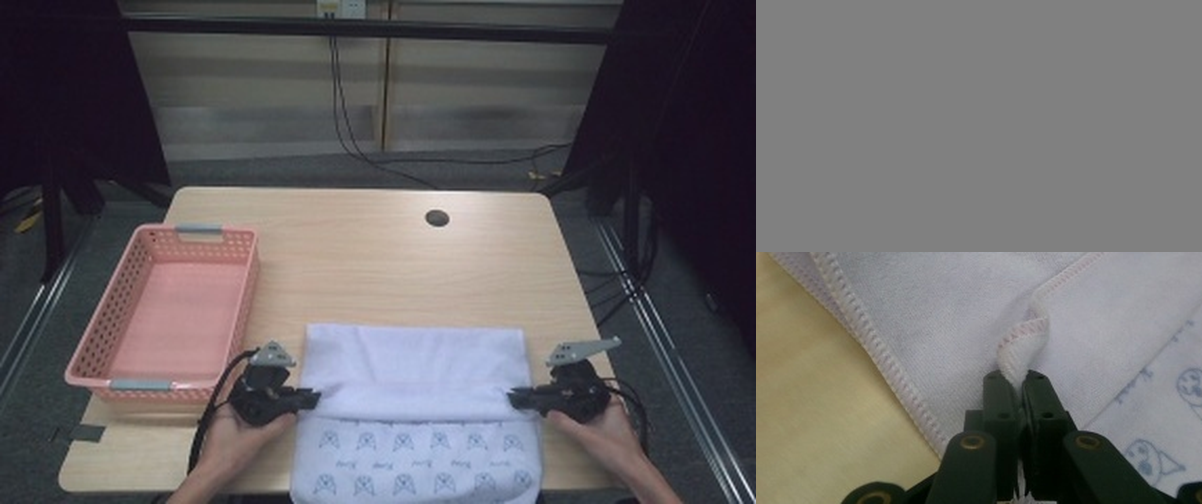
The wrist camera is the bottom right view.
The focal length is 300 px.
- How far does the stitched hem at x=1020, y=344 lie from the point of view of this shot, in cm?
- 11 cm
- How far does the spot at pixel x=901, y=322 lie from the point of view of this shot, in cm?
- 11 cm
- How far does the spot at pixel x=956, y=375 lie from the point of view of this shot, in cm?
- 11 cm
- How far does the spot at pixel x=1150, y=316 lie from the point of view of this shot, in cm?
- 17 cm
- How far does the spot at pixel x=981, y=330 lie from the point of view of this shot, in cm?
- 13 cm
- How far does the spot at pixel x=981, y=396 lie from the point of view of this shot, in cm?
- 11 cm
